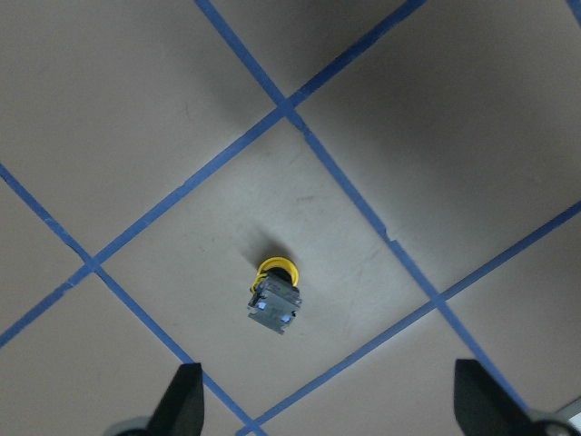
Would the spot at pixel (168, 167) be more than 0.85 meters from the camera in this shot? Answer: no
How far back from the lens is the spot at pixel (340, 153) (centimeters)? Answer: approx. 35.3 centimeters
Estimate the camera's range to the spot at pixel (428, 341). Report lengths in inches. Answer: approx. 15.6 inches
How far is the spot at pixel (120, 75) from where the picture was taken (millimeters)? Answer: approx. 336 millimeters
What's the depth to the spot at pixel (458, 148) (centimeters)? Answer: approx. 35.2 centimeters
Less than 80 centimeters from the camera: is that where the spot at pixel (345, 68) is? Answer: yes
